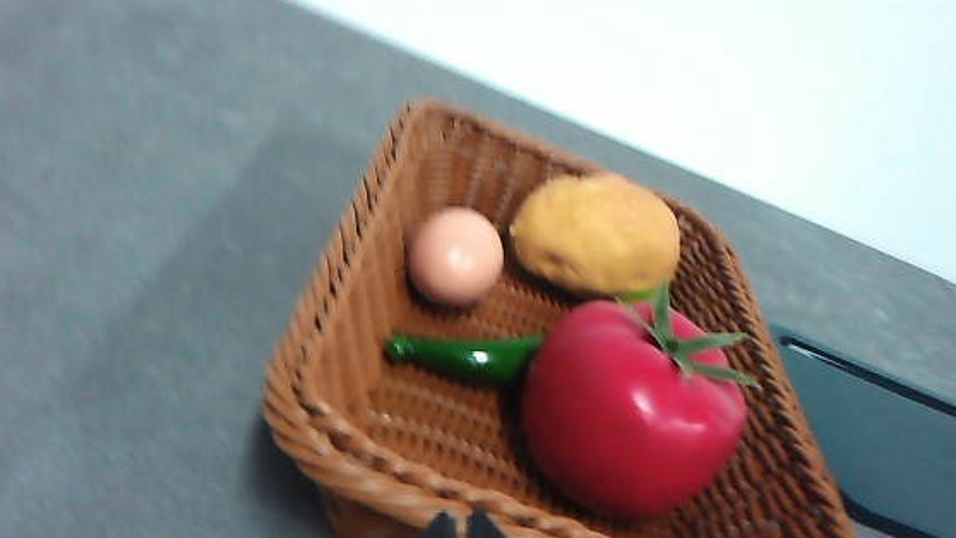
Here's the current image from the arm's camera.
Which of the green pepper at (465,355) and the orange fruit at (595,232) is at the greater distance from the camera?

the orange fruit

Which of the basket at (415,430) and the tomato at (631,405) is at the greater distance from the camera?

the basket

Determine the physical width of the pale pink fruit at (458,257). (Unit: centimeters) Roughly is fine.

That'd be about 5 centimeters.

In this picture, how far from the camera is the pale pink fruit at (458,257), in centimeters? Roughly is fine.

Approximately 34 centimeters.

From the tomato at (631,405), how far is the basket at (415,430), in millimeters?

~85 millimeters

